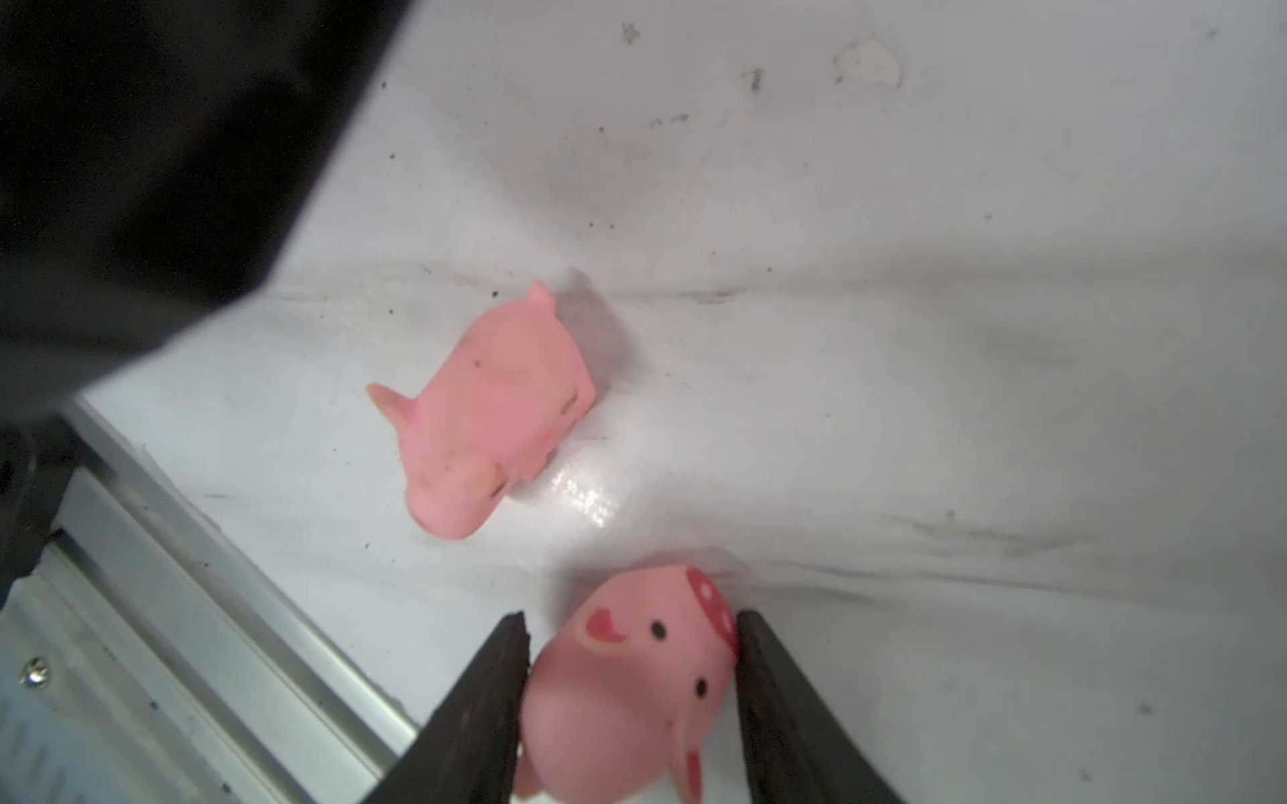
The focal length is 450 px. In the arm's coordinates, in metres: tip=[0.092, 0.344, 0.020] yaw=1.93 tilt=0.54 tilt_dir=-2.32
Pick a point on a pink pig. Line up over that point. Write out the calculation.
Pink pig: at (628, 681)
Going straight down, the gripper lands at: (622, 636)
Error right in the image ≈ 0.004 m
Error up in the image ≈ 0.000 m
Image right, in the arm's axes = (cos(yaw), sin(yaw)) = (cos(1.93), sin(1.93)) = (-0.352, 0.936)
Image up, in the arm's axes = (-sin(yaw), cos(yaw)) = (-0.936, -0.352)
Move = error right · image right + error up · image up = 0.004 · (-0.352, 0.936) + 0.000 · (-0.936, -0.352) = (-0.001, 0.004) m
New position = tip + move = (0.092, 0.344) + (-0.001, 0.004) = (0.091, 0.348) m
Distance to move = √((-0.001)² + 0.004²) = 0.004 m
Lined up before the move (within 0.02 m)? 0.004 < 0.02, so yes
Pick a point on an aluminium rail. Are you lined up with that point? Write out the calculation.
Aluminium rail: at (209, 628)
Going straight down, the gripper lands at: (622, 636)
Error right in the image ≈ -0.134 m
Error up in the image ≈ -0.020 m
Image right, in the arm's axes = (cos(yaw), sin(yaw)) = (cos(1.93), sin(1.93)) = (-0.352, 0.936)
Image up, in the arm's axes = (-sin(yaw), cos(yaw)) = (-0.936, -0.352)
Move = error right · image right + error up · image up = -0.134 · (-0.352, 0.936) + (-0.020) · (-0.936, -0.352) = (0.066, -0.118) m
New position = tip + move = (0.092, 0.344) + (0.066, -0.118) = (0.158, 0.226) m
Distance to move = √(0.066² + (-0.118)²) = 0.135 m
Lined up (within 0.02 m)? 0.135 ≥ 0.02, so no
